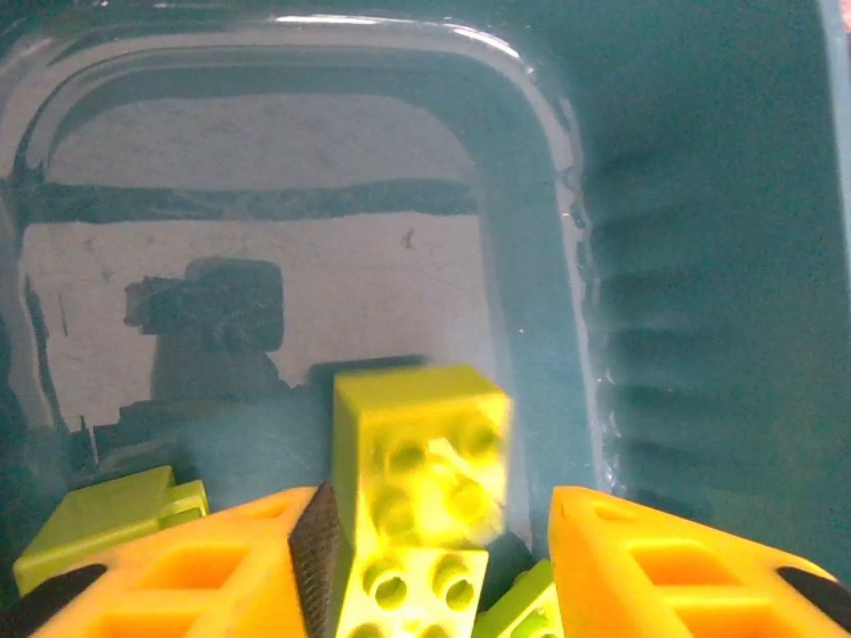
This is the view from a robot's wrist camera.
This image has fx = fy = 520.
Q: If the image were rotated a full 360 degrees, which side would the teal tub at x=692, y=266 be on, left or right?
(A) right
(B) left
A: A
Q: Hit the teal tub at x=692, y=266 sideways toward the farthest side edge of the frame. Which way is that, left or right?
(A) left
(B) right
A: A
